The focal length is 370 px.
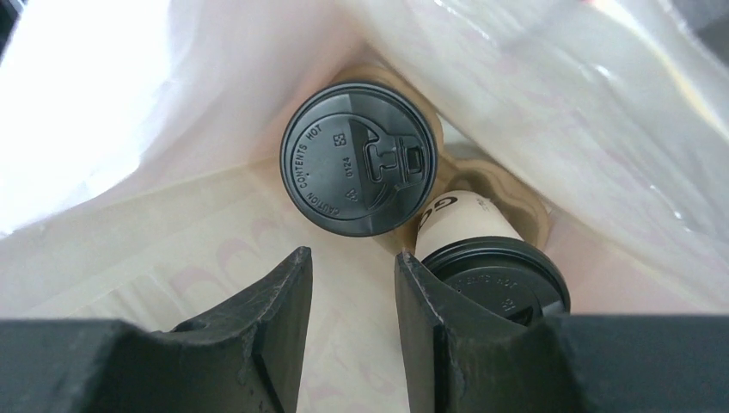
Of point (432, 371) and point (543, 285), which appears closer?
point (432, 371)

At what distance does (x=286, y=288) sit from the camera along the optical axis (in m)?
0.098

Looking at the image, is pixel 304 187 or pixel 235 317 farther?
pixel 304 187

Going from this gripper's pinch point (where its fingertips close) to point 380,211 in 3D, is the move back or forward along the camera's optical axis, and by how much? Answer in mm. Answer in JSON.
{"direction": "forward", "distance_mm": 54}

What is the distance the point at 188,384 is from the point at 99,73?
0.296ft

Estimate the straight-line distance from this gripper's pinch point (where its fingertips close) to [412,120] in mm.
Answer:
79

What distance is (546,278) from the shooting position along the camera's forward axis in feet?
0.612

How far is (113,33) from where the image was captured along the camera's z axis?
0.094 metres

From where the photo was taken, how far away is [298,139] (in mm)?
190

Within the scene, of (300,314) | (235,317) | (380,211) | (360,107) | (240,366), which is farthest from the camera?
(380,211)

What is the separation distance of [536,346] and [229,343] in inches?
1.61

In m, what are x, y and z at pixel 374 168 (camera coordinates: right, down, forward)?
(0.008, -0.022, 0.195)

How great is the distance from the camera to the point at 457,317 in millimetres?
80

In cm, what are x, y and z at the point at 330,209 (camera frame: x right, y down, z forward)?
(-1.6, -0.1, 20.2)

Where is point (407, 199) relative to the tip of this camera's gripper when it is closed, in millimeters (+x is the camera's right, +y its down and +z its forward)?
(29, -24, 52)

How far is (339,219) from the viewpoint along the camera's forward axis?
0.205 m

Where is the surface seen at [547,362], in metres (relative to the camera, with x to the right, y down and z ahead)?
(0.019, 0.015, 0.037)

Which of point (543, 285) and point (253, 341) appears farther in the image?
point (543, 285)

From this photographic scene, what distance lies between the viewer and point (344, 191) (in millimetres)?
199

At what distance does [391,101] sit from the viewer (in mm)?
181

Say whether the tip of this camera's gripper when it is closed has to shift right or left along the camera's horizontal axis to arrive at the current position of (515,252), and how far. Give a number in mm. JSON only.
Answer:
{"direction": "right", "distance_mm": 82}

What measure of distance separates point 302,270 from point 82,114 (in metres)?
0.076

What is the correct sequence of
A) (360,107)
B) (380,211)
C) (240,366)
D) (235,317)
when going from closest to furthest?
(240,366), (235,317), (360,107), (380,211)

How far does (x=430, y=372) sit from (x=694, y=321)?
0.160ft

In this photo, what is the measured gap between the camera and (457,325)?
7.3 centimetres

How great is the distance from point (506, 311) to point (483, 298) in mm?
15
